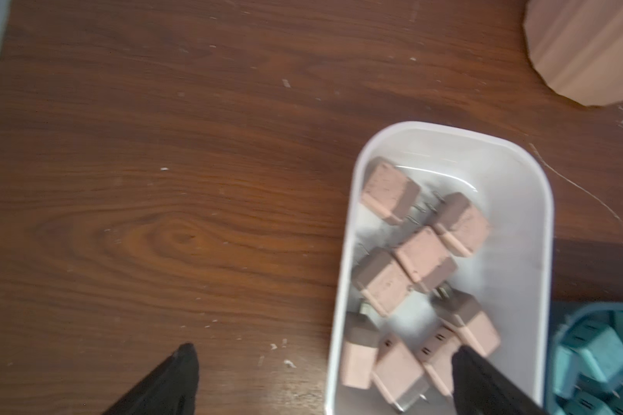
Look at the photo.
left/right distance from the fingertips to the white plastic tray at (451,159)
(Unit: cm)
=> right: 12.9
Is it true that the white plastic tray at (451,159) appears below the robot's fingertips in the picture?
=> no
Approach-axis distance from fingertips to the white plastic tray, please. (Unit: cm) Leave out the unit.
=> 18.2
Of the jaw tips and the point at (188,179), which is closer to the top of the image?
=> the point at (188,179)
